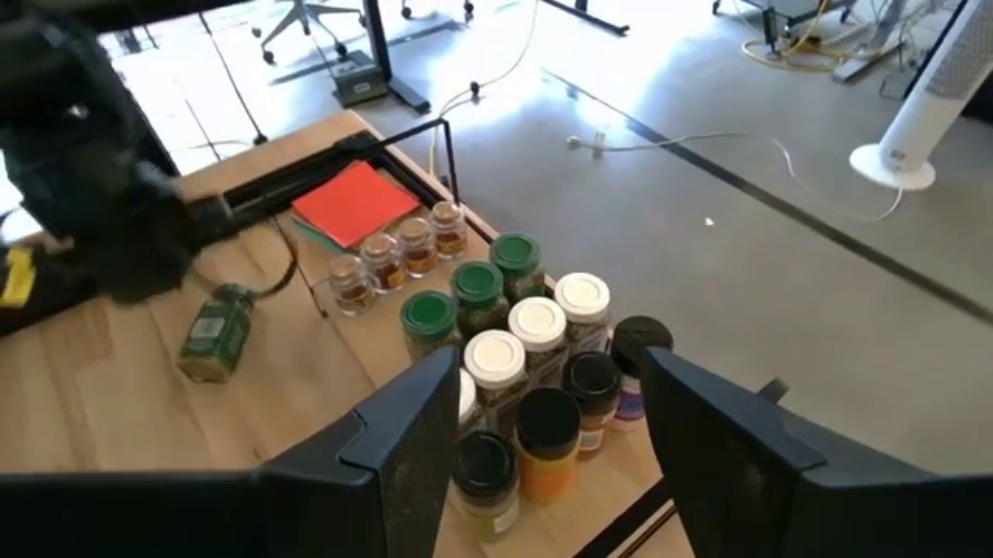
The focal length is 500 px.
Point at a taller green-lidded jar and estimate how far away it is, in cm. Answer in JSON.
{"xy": [515, 250], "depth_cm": 43.9}
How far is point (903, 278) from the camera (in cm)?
163.8
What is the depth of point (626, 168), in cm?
209.7
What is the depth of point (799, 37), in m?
2.778
